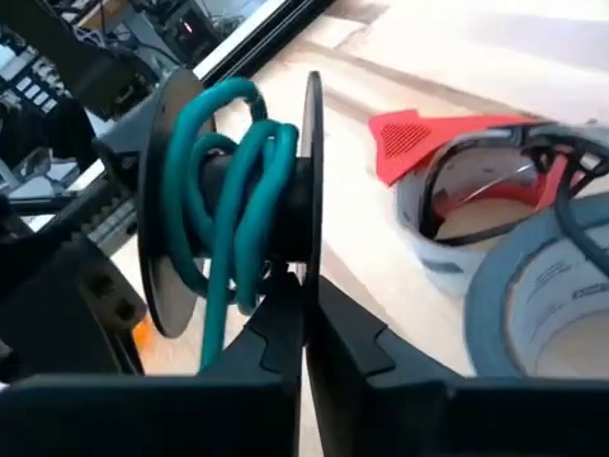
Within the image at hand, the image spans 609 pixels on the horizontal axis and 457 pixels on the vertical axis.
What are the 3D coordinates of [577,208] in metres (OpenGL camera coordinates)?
(0.100, 0.007, -0.161)

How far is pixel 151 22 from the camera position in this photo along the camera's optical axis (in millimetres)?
2102

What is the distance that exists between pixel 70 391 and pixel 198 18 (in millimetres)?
2713

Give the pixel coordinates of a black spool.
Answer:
(314, 152)

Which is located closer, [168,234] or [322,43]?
[168,234]

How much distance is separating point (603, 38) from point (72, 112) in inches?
85.00

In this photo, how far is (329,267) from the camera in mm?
304

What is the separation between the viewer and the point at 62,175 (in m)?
2.173

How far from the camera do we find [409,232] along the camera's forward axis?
0.728ft

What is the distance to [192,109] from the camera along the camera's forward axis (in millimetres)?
104

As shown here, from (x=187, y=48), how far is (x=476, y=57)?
2.373 metres

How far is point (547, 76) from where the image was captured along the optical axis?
0.995 feet

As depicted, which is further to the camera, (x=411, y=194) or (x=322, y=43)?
(x=322, y=43)

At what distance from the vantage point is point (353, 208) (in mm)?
325

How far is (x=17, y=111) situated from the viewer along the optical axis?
1.890 m

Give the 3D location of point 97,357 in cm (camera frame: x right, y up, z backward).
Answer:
(-5.2, -3.2, -9.8)

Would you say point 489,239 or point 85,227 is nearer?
point 85,227

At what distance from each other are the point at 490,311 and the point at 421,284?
103mm
